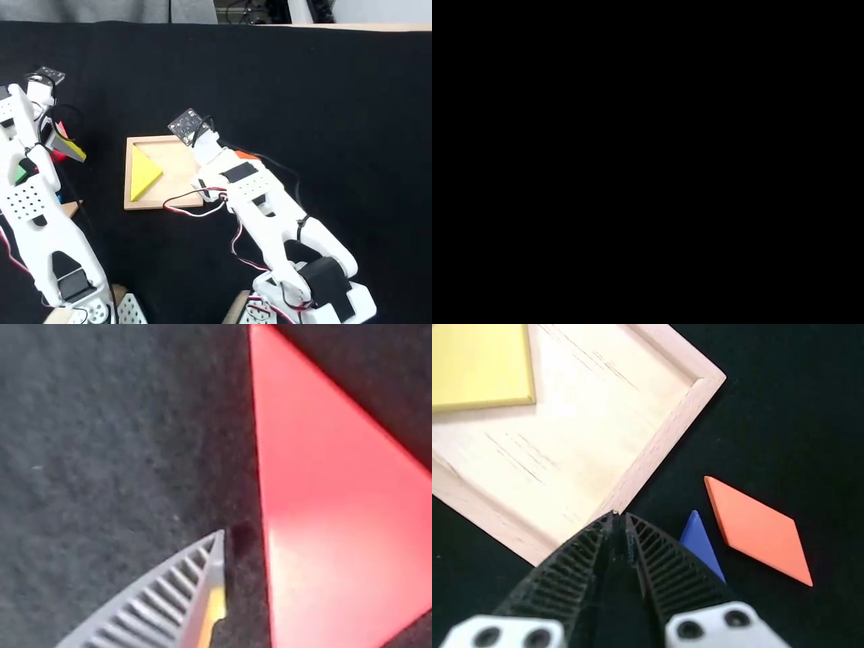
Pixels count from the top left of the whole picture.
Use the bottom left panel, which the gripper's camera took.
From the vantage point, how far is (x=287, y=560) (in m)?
0.115

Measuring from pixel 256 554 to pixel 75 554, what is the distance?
39 millimetres

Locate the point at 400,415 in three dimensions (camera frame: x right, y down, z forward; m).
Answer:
(0.035, -0.014, 0.100)

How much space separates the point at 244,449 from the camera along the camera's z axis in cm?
10.8

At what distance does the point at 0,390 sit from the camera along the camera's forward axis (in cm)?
10.7

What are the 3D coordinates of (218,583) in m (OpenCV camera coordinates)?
(0.001, 0.021, 0.115)

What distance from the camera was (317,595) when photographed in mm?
118

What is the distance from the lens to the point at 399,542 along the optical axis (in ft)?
0.361

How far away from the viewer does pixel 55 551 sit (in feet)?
0.394

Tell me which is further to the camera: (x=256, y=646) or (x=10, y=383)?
(x=256, y=646)

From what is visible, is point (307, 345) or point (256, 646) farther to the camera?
point (256, 646)

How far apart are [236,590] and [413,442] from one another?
5.1cm

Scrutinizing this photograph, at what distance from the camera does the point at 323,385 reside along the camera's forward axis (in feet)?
0.322

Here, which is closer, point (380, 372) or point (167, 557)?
point (380, 372)

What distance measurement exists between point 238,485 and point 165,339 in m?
0.033

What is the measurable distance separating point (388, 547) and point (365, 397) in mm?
33

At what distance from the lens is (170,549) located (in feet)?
0.389
